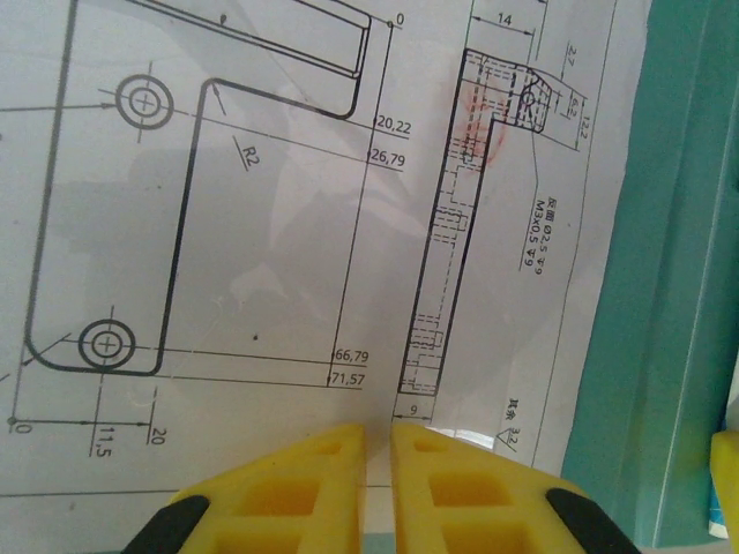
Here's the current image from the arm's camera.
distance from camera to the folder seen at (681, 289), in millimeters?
127 millimeters
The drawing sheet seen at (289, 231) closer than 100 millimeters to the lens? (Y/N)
Y
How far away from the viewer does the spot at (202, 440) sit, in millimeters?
84 millimeters
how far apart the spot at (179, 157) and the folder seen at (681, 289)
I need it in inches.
5.2 inches
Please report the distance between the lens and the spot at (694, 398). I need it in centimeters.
13.1 centimeters
